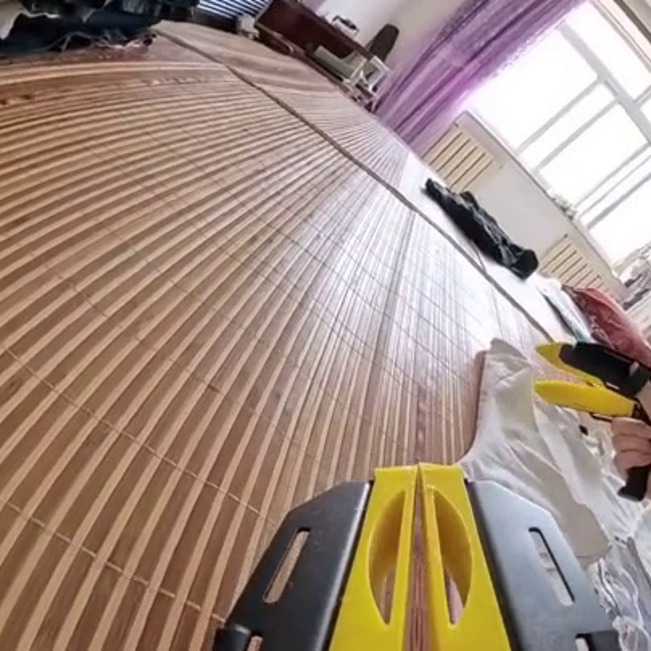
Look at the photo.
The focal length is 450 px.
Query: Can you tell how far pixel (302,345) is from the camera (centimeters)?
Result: 36 centimeters or so.
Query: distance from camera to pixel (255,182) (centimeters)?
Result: That's 54 centimeters.
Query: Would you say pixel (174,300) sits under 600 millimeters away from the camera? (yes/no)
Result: Yes
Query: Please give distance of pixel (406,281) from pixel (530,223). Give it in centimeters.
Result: I get 372 centimeters.
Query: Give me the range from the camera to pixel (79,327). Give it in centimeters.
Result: Depth: 25 centimeters.
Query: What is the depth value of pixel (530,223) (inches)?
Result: It's about 150 inches away.
